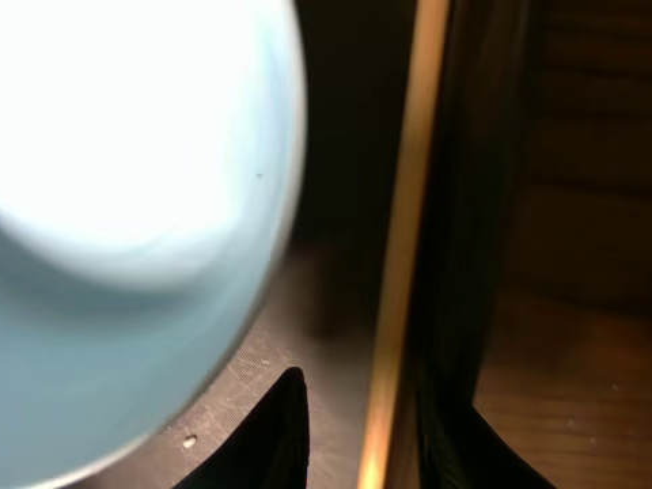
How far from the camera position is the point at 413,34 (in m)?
0.10

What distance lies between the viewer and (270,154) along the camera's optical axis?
100mm

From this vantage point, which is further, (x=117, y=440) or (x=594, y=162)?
(x=594, y=162)

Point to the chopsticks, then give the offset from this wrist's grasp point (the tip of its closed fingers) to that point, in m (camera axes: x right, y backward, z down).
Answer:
[401,231], offset (0.012, -0.009, -0.037)

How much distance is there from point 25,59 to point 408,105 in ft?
0.30

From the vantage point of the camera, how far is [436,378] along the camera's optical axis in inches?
3.32

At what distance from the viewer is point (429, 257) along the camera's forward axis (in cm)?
10.7

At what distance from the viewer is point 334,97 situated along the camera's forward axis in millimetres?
105

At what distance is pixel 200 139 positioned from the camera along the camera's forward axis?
10.6cm

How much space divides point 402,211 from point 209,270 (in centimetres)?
4.8

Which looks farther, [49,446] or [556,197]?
[556,197]

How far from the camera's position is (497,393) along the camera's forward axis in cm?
11.2

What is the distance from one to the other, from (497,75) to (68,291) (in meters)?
0.12

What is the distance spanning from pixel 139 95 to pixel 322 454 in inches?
3.98

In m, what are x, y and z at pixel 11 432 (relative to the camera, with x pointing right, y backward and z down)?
(-0.055, -0.081, 0.033)

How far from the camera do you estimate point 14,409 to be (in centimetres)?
8.6

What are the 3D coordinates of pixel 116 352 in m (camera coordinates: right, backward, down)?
(-0.045, -0.099, 0.024)
